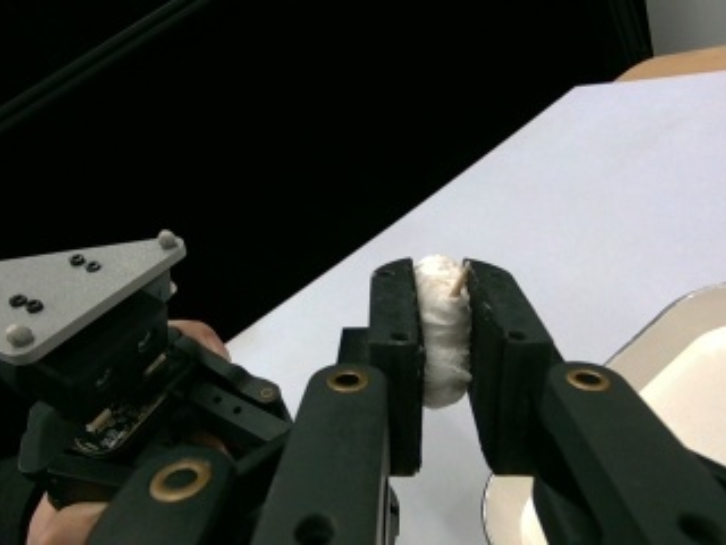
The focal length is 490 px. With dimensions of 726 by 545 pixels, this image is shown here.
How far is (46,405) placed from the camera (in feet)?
0.546

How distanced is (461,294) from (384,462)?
0.169 feet

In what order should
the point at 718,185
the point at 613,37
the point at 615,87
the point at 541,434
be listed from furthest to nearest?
the point at 613,37 → the point at 615,87 → the point at 718,185 → the point at 541,434

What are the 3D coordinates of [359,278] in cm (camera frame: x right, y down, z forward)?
(-0.2, 0.5, 45.0)

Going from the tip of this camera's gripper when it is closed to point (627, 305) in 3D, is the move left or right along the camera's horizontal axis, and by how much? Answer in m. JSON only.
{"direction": "right", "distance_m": 0.120}

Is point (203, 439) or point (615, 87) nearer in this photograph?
point (203, 439)

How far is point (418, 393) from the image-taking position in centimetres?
7.9

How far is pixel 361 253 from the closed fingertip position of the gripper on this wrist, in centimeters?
38.3

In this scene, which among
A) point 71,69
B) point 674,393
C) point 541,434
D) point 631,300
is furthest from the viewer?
point 71,69

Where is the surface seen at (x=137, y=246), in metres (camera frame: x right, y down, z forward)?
(-0.076, -0.009, 0.171)

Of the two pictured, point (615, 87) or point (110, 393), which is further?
point (615, 87)

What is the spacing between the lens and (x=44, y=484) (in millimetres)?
174

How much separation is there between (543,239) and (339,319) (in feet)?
0.568

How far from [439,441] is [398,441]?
0.177 meters

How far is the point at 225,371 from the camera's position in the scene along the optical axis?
0.649 ft

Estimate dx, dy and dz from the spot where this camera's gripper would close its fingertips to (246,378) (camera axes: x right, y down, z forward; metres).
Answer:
(-0.062, 0.035, 0.086)

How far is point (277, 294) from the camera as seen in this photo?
117.5 cm

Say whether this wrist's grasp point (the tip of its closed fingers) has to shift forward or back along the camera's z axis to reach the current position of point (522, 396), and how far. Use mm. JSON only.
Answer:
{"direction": "back", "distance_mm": 34}

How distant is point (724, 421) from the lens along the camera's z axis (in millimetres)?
170

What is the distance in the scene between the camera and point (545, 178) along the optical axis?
0.407 m

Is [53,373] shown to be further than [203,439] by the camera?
No

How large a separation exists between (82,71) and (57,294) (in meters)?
0.994

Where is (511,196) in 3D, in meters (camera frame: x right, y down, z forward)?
(0.128, -0.065, 0.414)

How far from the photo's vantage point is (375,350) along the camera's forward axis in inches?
3.01

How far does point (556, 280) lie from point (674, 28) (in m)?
1.157

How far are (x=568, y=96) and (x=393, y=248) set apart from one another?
27.5 cm

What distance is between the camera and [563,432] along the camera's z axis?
2.47 inches
